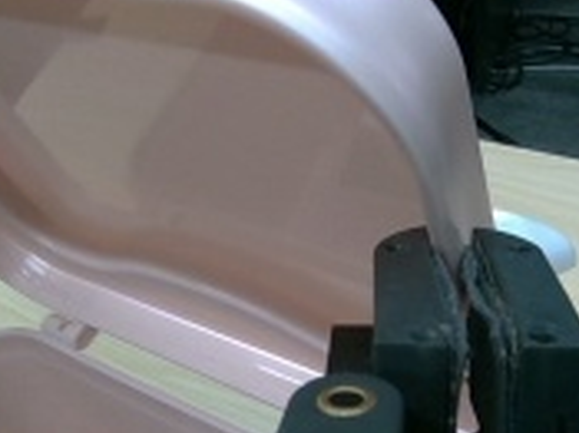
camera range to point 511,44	210 cm
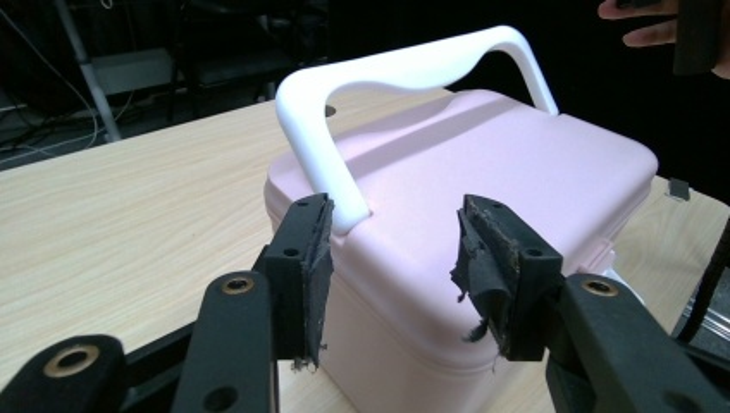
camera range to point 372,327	17 cm
